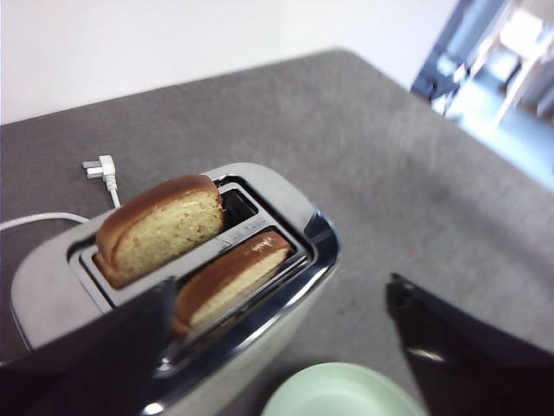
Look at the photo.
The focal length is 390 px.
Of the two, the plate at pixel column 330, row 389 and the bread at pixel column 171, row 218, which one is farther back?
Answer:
plate
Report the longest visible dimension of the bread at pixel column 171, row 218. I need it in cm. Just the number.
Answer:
10.7
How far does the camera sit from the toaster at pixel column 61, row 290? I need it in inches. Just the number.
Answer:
10.9
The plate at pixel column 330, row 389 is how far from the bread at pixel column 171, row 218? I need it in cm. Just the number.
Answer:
28.5
